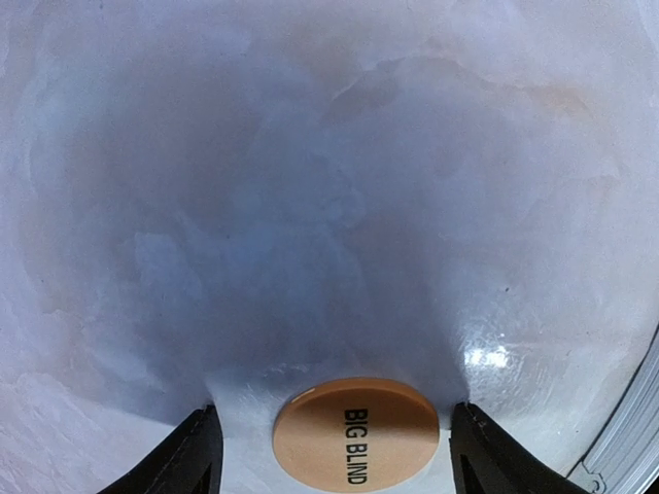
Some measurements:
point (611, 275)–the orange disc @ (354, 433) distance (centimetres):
8.5
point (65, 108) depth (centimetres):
6.8
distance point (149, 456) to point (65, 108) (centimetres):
8.4
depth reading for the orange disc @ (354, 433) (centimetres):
9.1
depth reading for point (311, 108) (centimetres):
7.0
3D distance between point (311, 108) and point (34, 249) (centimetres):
8.5
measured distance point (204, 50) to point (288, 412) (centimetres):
9.0
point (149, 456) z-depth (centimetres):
6.5
